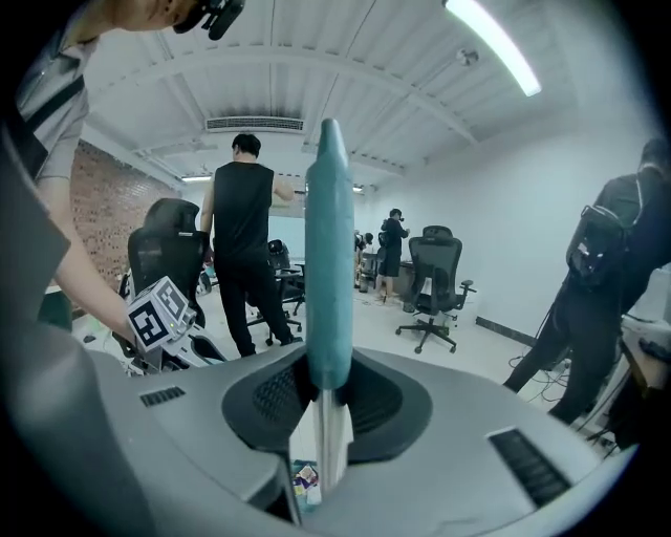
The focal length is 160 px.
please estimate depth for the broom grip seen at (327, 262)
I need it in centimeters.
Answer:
7.1 centimeters
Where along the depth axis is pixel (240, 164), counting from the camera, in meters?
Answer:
0.782 meters
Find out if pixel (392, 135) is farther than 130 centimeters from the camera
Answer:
yep
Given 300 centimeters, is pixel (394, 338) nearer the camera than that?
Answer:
yep
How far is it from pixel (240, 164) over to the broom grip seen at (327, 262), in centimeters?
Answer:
108.5 centimeters
